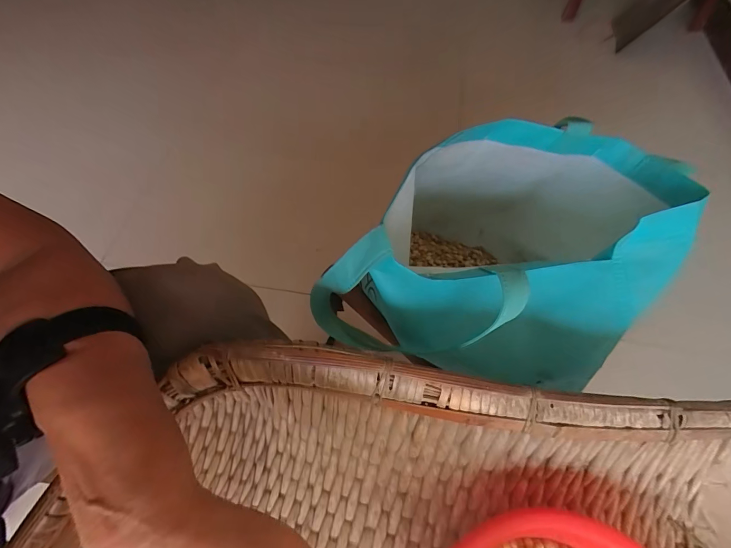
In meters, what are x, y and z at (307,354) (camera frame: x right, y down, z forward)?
(-0.040, 0.056, 0.257)

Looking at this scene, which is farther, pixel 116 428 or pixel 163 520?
pixel 116 428

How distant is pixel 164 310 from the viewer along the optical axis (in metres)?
0.27

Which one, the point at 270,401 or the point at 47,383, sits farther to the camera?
the point at 270,401

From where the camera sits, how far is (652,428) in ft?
0.89

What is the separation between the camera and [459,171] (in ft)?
1.35

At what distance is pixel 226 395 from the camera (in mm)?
326

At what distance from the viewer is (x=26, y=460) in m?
0.32

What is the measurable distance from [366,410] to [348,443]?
0.05m

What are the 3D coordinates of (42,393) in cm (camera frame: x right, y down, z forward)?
(-17.6, 6.5, 20.3)

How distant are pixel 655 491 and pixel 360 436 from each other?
0.26 metres

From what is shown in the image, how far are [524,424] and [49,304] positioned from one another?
33.3 cm

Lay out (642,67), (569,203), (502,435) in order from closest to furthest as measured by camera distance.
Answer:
(502,435), (569,203), (642,67)

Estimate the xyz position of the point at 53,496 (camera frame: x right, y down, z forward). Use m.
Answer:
(-0.192, 0.137, 0.228)

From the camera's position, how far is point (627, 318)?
0.36m

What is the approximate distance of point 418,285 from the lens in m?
0.29

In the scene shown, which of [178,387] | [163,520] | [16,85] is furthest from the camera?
[16,85]

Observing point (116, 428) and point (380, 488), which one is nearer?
point (116, 428)

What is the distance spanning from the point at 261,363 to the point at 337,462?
0.13 m

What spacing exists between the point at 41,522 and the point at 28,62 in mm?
687

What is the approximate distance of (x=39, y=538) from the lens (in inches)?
8.86

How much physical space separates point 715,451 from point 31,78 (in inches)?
39.12

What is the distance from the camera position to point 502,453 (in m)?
0.30
